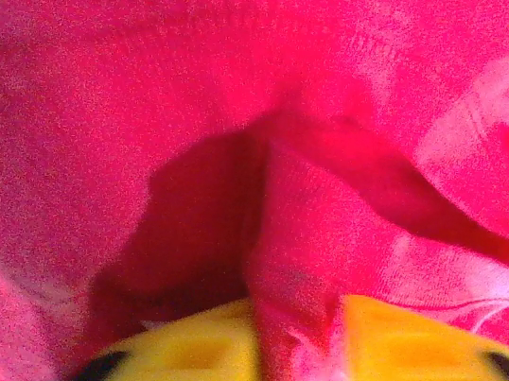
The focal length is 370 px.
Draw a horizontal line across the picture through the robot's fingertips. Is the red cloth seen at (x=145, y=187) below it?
No.

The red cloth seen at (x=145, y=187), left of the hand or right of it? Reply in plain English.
The lateral correction needed for the red cloth seen at (x=145, y=187) is to the left.

